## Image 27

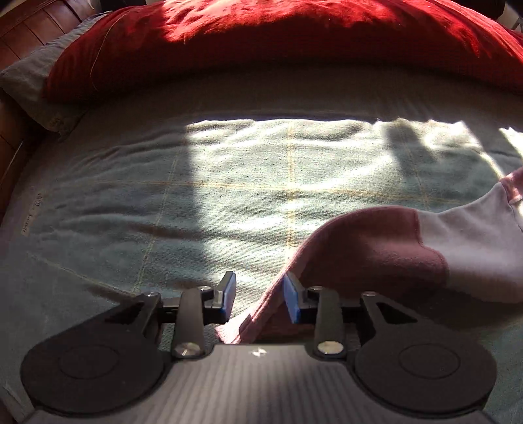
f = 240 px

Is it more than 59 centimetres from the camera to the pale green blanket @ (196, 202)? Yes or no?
no
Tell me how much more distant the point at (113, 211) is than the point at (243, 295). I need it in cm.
7.7 centimetres
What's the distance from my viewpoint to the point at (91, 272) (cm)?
24.9 centimetres
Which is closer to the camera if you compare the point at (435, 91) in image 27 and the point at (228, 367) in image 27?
the point at (228, 367) in image 27
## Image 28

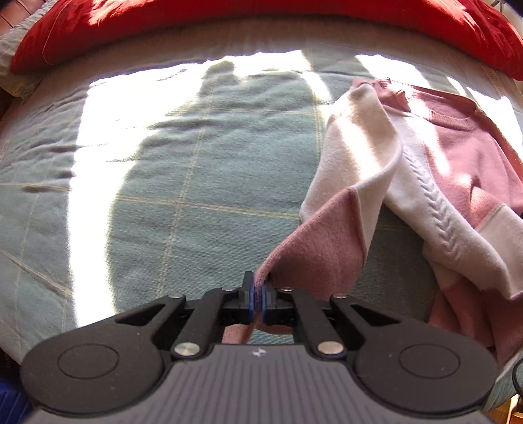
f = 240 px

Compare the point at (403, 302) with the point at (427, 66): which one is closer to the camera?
the point at (403, 302)
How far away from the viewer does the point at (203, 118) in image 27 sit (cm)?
34.4 centimetres
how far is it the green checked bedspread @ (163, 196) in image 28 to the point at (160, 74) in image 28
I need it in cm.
25.9 centimetres
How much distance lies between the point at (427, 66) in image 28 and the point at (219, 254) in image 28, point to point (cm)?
52.3 centimetres
